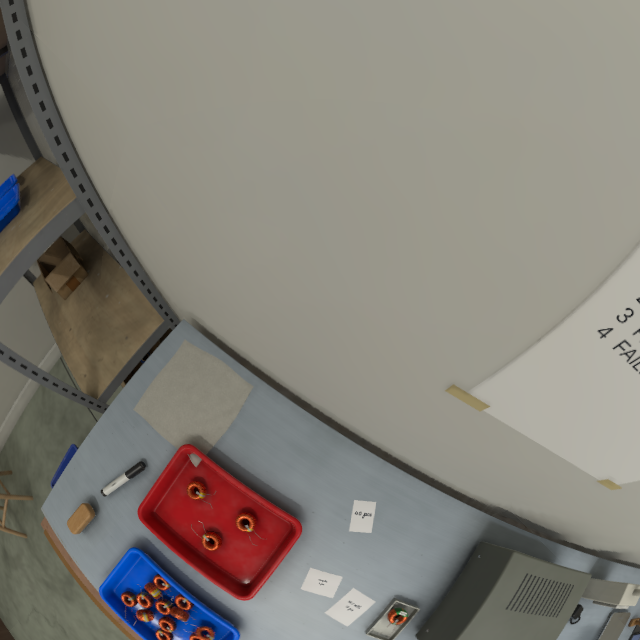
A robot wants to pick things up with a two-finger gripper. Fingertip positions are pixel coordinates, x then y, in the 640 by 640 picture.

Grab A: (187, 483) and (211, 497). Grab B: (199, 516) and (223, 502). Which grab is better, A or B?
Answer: A

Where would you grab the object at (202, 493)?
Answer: [[196, 476], [202, 504]]

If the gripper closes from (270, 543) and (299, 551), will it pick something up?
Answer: Yes

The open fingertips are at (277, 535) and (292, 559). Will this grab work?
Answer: No

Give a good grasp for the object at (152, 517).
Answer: [[228, 489], [242, 467]]

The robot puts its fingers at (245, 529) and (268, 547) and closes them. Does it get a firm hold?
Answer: No

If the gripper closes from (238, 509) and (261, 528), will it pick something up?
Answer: Yes

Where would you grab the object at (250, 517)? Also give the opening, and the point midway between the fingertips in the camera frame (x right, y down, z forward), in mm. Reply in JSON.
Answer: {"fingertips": [[237, 509], [257, 533]], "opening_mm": 56, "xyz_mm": [-126, 351, 392]}

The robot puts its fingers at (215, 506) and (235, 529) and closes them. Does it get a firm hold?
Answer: No

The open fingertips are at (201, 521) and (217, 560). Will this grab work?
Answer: Yes

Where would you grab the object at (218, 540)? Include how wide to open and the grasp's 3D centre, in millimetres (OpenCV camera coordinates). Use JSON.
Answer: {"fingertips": [[204, 528], [223, 552]], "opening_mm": 56, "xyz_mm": [-189, 392, 367]}

